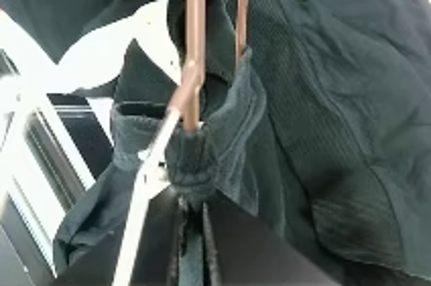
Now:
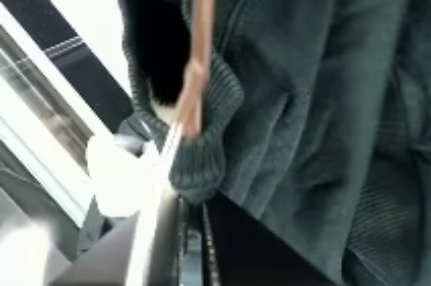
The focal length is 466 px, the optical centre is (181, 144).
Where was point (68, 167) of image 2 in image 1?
[30, 170]
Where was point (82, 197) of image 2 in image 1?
[36, 199]
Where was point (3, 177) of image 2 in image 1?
out of view
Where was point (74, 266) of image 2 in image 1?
on the gripper
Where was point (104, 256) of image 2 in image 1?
on the gripper
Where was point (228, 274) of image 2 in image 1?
on the gripper
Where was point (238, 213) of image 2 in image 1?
on the gripper
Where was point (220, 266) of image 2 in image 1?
on the gripper
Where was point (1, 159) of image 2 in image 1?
out of view
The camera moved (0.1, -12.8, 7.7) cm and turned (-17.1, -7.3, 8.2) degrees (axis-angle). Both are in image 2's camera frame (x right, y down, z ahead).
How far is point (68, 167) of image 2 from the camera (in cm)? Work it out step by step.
Match in image 1: (30, 170)
Lens distortion: small
Without the rotation = (30, 170) rotated by (17.1, 7.3, -8.2) degrees = (86, 48)
Parallax in y = 48 − 167 = -119 px
Pixels from centre = 48 − 144 = -96 px
Depth = (focal length × move down − pixels from centre × move ahead) ÷ parallax = (466 × (-12.8) − (-96) × 7.7) ÷ (-119) = (-5964.8 − (-739.2)) ÷ (-119) = -5225.6 ÷ (-119) = 43.9 cm
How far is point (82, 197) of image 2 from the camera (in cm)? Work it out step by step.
Match in image 1: (36, 199)
Lens distortion: small
Without the rotation = (36, 199) rotated by (17.1, 7.3, -8.2) degrees = (98, 75)
Parallax in y = 75 − 197 = -122 px
Pixels from centre = 75 − 144 = -69 px
Depth = (focal length × move down − pixels from centre × move ahead) ÷ parallax = (466 × (-12.8) − (-69) × 7.7) ÷ (-122) = (-5964.8 − (-531.3)) ÷ (-122) = -5433.5 ÷ (-122) = 44.5 cm
